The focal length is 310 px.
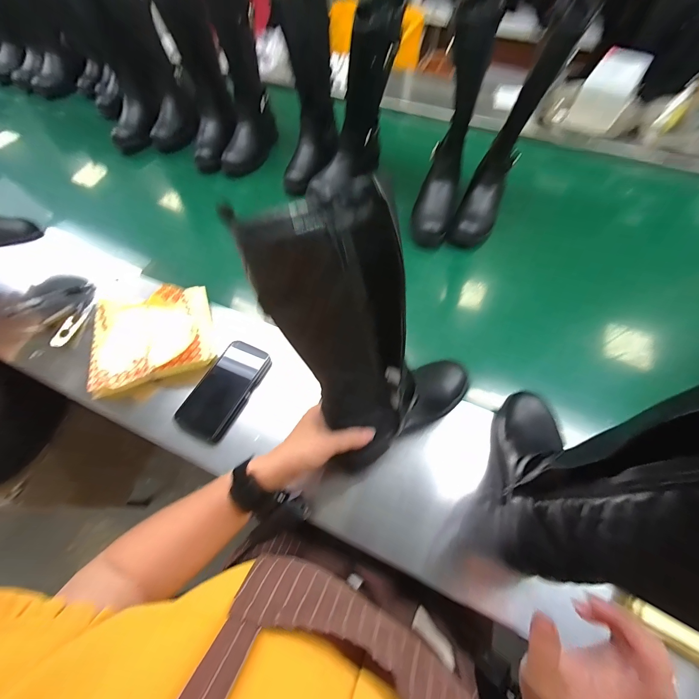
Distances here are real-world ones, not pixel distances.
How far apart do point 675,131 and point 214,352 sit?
1247 millimetres

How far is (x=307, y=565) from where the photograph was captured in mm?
270

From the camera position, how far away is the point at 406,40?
1408 mm

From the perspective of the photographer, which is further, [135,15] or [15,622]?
[135,15]

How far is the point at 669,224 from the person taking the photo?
3.156ft

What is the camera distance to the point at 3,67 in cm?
116.3

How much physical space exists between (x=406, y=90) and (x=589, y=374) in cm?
187.5

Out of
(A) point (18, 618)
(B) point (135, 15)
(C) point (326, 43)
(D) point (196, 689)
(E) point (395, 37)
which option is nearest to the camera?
(D) point (196, 689)

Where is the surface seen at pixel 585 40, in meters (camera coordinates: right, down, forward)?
(1.121, -1.468, 1.461)

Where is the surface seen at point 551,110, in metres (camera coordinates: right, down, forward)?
(0.584, -0.689, 0.887)

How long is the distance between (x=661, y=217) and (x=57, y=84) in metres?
2.102

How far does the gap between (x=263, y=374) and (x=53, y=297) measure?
0.460 metres

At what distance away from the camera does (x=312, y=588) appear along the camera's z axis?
9.77 inches

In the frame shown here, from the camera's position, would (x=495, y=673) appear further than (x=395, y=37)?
No

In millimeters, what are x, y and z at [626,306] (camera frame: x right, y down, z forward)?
(1011, -157, 1122)

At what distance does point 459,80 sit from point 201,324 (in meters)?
0.618

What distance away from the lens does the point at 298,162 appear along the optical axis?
0.769 meters

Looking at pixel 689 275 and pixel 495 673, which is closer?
pixel 495 673

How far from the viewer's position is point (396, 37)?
55.8cm

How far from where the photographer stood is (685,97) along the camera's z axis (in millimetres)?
801

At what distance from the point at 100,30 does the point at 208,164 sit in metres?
0.428

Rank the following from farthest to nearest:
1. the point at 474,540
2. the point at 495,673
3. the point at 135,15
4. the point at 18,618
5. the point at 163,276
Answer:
the point at 163,276
the point at 135,15
the point at 474,540
the point at 495,673
the point at 18,618

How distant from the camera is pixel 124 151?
0.889 metres
